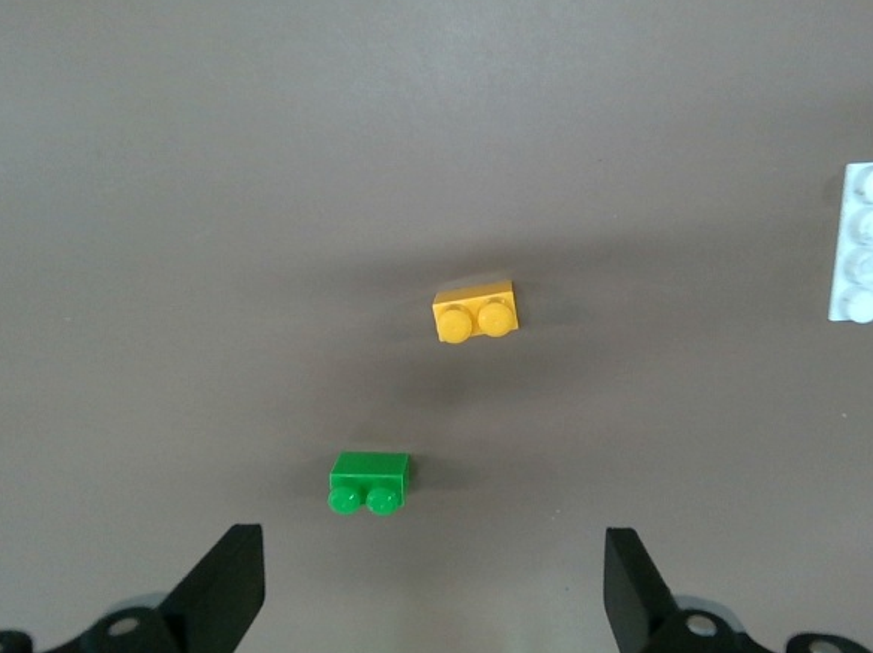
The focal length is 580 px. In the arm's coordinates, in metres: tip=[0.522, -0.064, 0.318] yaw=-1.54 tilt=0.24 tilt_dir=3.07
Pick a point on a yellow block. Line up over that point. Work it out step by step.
Yellow block: pixel (476, 310)
Where the gripper would land: (469, 268)
Error right in the picture ~ 0.006 m
Error up in the picture ~ -0.023 m
Picture right, in the arm's axes = (cos(yaw), sin(yaw)) = (cos(-1.54), sin(-1.54)) = (0.031, -1.000)
Picture up, in the arm's axes = (-sin(yaw), cos(yaw)) = (1.000, 0.031)
Move = error right * picture right + error up * picture up = 0.006 * (0.031, -1.000) + (-0.023) * (1.000, 0.031) = (-0.023, -0.007) m
Goal = tip + move = (0.522, -0.064) + (-0.023, -0.007) = (0.499, -0.071) m
Distance to move = sqrt((-0.023)**2 + (-0.007)**2) = 0.024 m
Lined up before the move (within 0.02 m)? 0.024 >= 0.02, so no
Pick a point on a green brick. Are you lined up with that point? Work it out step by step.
Green brick: pixel (364, 477)
Where the gripper would land: (469, 268)
Error right in the picture ~ -0.091 m
Error up in the picture ~ -0.171 m
Picture right, in the arm's axes = (cos(yaw), sin(yaw)) = (cos(-1.54), sin(-1.54)) = (0.031, -1.000)
Picture up, in the arm's axes = (-sin(yaw), cos(yaw)) = (1.000, 0.031)
Move = error right * picture right + error up * picture up = -0.091 * (0.031, -1.000) + (-0.171) * (1.000, 0.031) = (-0.174, 0.086) m
Goal = tip + move = (0.522, -0.064) + (-0.174, 0.086) = (0.348, 0.022) m
Distance to move = sqrt((-0.174)**2 + 0.086**2) = 0.194 m
Lined up (within 0.02 m)? 0.194 >= 0.02, so no
